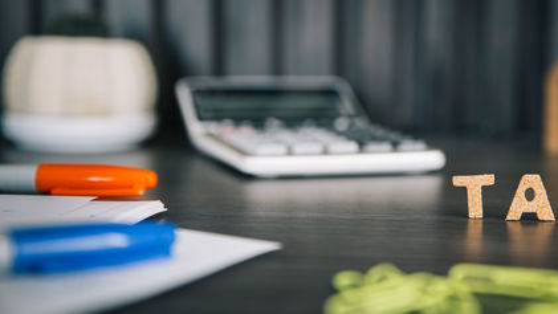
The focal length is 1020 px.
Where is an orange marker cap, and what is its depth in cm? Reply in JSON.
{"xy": [93, 179], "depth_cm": 43.5}
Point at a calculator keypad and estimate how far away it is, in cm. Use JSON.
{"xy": [313, 137], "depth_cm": 55.9}
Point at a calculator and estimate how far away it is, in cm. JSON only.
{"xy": [294, 129], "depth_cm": 62.1}
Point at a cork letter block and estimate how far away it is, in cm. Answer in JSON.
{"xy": [534, 203], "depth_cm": 42.2}
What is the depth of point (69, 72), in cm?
60.6
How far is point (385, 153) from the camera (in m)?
0.530
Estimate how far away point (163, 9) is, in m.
0.738
